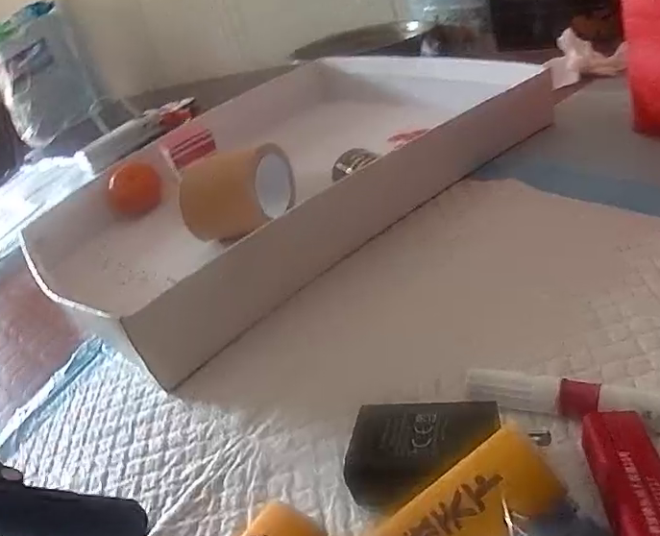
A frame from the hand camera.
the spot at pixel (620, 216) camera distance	10.1 inches
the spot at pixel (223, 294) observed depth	9.7 inches
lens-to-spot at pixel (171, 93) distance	52.7 inches
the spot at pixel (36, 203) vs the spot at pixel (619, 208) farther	the spot at pixel (36, 203)
